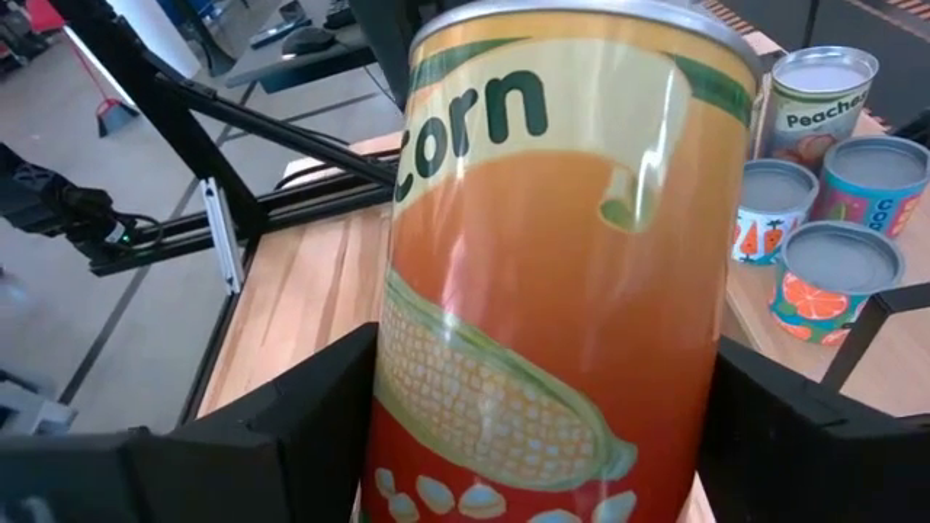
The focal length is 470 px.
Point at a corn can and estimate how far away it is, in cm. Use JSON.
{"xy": [560, 276], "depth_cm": 6.8}
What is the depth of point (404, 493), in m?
0.077
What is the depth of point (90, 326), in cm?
194.7
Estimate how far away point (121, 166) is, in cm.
272.5
